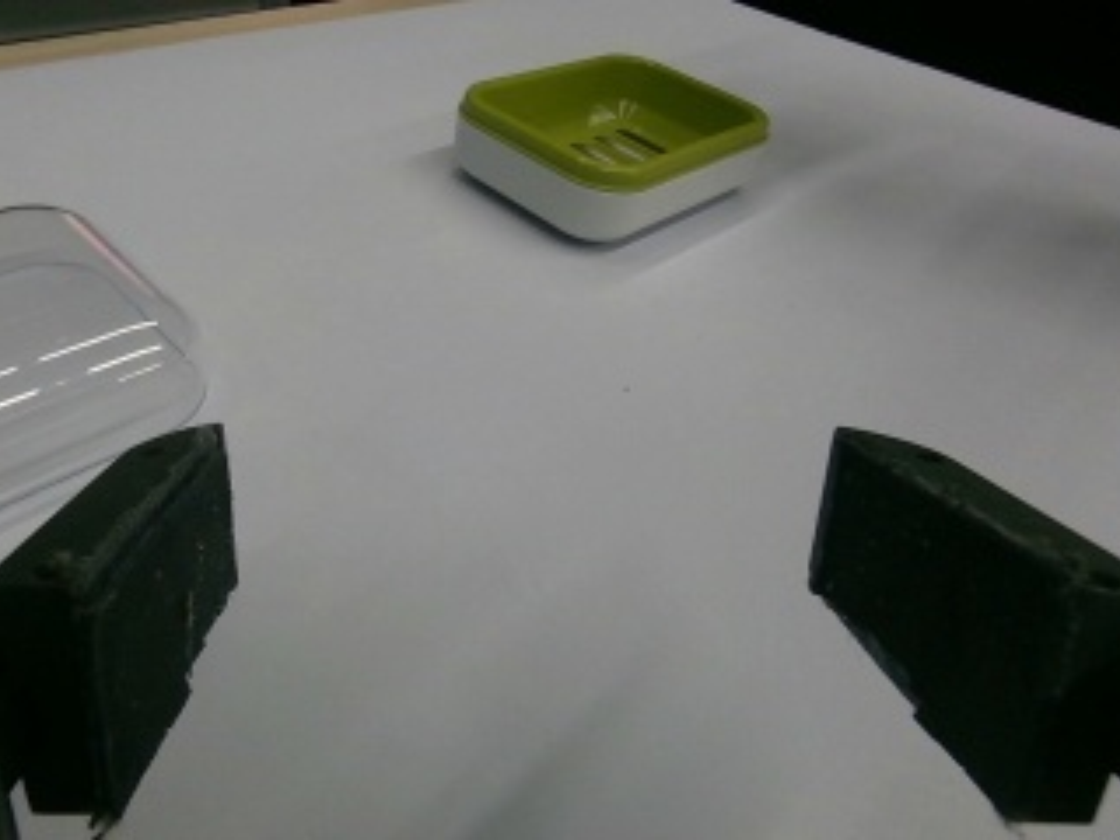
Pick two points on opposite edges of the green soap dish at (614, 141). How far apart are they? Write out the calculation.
Actual size: about 14.0 cm
Edge pixels: (469, 175), (764, 116)
Size in pixels = sqrt((764 - 469)^2 + (175 - 116)^2) = 301 px
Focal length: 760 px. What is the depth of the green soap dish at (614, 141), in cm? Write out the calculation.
Depth = focal length * actual size / size in pixels = 760 * 14.0 / 301 = 35.3 cm
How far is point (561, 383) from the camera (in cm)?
25.2
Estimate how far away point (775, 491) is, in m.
0.23
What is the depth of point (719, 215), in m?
0.35
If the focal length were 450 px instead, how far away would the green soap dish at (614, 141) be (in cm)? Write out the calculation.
Depth = focal length * actual size / size in pixels = 450 * 14.0 / 301 = 20.9 cm
